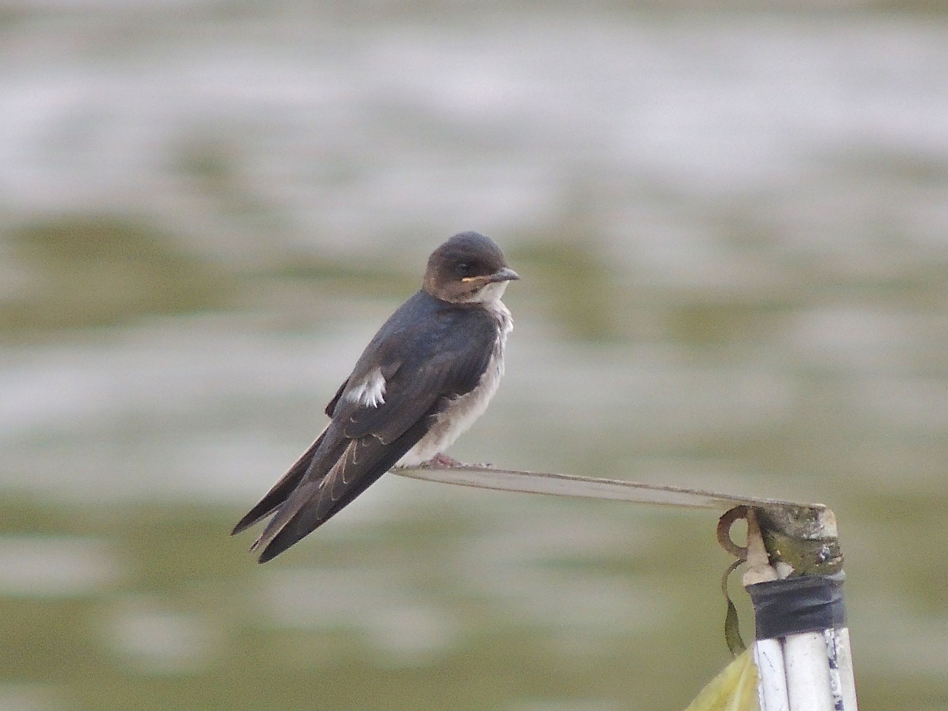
closest to lens, point <778, 596> or the white-winged swallow at <401, 391>	point <778, 596>
nearest to cam (point <472, 314>|point <781, 610>)	point <781, 610>
straight-line distance the white-winged swallow at <401, 391> to point <472, 314> (millimeters)	115
3D distance between point <778, 596> and point <781, 610> (millimeters)	4
